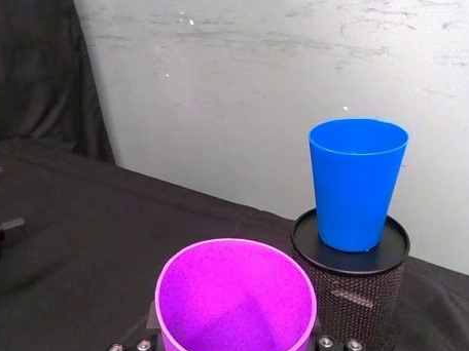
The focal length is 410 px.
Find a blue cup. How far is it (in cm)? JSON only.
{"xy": [350, 165], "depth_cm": 25.1}
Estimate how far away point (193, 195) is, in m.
0.568
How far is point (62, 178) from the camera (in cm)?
65.3
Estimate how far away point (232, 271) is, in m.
0.161
